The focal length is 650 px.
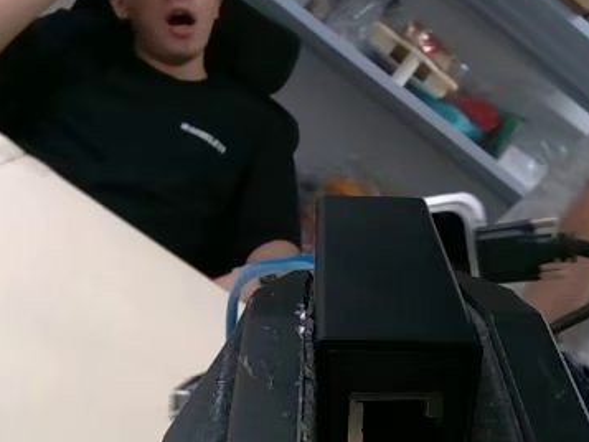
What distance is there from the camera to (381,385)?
0.071 metres

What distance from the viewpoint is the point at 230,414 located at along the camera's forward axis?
6.4 centimetres

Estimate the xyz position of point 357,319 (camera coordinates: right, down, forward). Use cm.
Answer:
(0.7, 1.1, 7.3)

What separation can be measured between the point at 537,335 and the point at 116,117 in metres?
0.980

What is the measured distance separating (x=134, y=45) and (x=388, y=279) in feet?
3.392

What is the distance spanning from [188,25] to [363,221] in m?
0.985

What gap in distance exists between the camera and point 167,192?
100.6 centimetres

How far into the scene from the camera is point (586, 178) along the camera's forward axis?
2.978 feet

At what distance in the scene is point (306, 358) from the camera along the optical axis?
69mm

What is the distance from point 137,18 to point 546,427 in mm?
1033

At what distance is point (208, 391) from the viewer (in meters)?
0.069

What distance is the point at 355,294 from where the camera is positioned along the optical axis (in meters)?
0.077

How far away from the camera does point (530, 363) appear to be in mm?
67

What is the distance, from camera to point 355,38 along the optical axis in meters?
1.503

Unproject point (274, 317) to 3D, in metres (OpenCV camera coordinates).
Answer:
(-0.002, 0.011, 0.075)

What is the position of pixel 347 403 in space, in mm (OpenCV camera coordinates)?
(6, 20, 71)

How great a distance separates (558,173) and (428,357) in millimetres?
958
